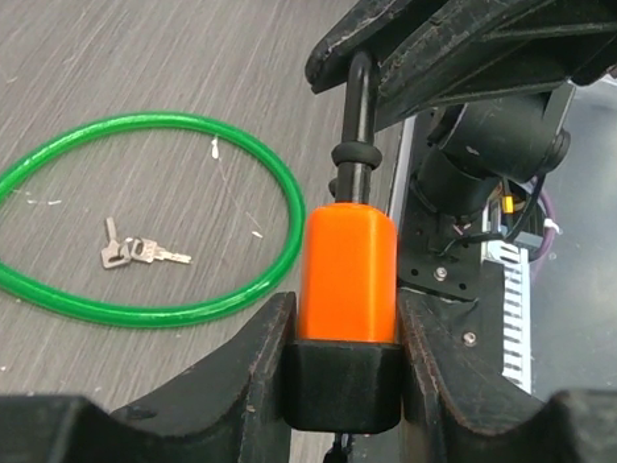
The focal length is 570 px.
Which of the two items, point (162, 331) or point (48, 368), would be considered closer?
point (48, 368)

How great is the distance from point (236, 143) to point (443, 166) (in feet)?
0.559

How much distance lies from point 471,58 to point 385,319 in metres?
0.069

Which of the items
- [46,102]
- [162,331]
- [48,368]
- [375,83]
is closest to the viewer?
[375,83]

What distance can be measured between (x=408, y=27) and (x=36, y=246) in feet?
1.130

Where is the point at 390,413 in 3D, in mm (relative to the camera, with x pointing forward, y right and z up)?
(103, 15, -33)

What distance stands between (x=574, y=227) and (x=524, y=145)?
0.185 metres

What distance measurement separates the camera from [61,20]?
1.698 ft

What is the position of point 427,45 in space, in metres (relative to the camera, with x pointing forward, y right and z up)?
(0.121, 0.026, 0.040)

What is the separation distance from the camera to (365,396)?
10.0cm

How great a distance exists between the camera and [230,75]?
1.720ft

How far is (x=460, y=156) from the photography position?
0.395 metres

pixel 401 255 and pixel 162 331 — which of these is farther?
pixel 401 255

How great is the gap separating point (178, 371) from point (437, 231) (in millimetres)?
226

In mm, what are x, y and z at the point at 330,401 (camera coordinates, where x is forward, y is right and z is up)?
(100, 4, -30)

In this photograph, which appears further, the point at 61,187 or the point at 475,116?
the point at 61,187

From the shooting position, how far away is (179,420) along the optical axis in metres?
0.070

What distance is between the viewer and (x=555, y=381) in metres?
0.418

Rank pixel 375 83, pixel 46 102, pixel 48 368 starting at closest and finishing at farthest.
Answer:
1. pixel 375 83
2. pixel 48 368
3. pixel 46 102

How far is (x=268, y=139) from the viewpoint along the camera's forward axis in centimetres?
49.3

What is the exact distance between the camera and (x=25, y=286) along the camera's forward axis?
36.8 centimetres

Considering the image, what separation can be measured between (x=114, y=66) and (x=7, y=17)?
10.0 cm

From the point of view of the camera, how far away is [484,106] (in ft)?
1.199
